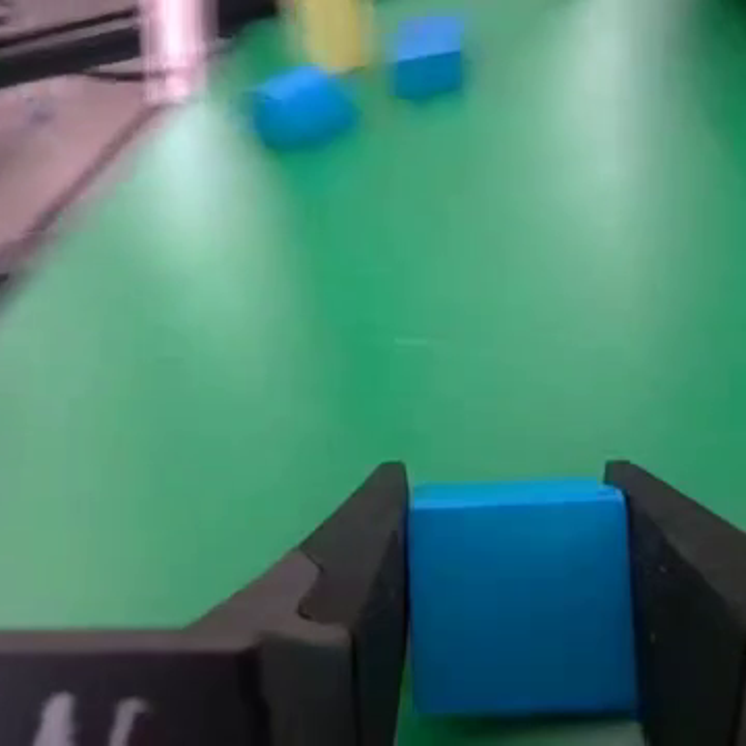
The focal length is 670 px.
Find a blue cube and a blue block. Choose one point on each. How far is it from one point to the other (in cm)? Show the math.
Blue cube: at (427, 40), depth ≈ 27.2 cm
Blue block: at (303, 112), depth ≈ 24.9 cm
Gap in the image plane ≈ 6.0 cm
Depth gap = 27.2 − 24.9 = 2.3 cm
Distance = √(gap in the image plane² + depth gap²) = √(6.0² + 2.3²) = 6.4 cm
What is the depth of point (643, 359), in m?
0.14
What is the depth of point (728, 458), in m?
0.12
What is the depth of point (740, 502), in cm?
11.5
